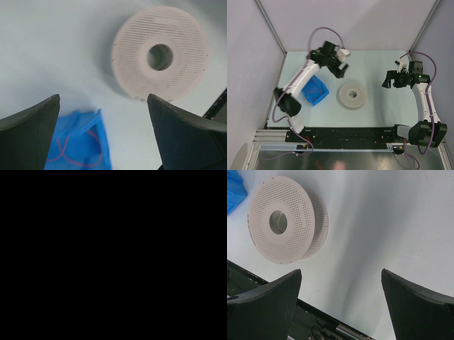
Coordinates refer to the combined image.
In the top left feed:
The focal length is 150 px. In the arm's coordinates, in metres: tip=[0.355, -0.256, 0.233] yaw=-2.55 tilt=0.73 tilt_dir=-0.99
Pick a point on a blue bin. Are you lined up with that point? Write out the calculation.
Blue bin: at (79, 145)
Going straight down, the gripper lands at: (104, 72)
Error right in the picture ≈ -0.071 m
Error up in the picture ≈ -0.198 m
Picture right, in the arm's axes = (cos(yaw), sin(yaw)) = (cos(-2.55), sin(-2.55)) = (-0.830, -0.558)
Picture up, in the arm's axes = (-sin(yaw), cos(yaw)) = (0.558, -0.830)
Move = error right · picture right + error up · picture up = -0.071 · (-0.830, -0.558) + (-0.198) · (0.558, -0.830) = (-0.052, 0.204) m
Target = tip + move = (0.355, -0.256) + (-0.052, 0.204) = (0.303, -0.052) m
Length of the move = √((-0.052)² + 0.204²) = 0.211 m
Lined up (within 0.02 m)? 0.211 ≥ 0.02, so no
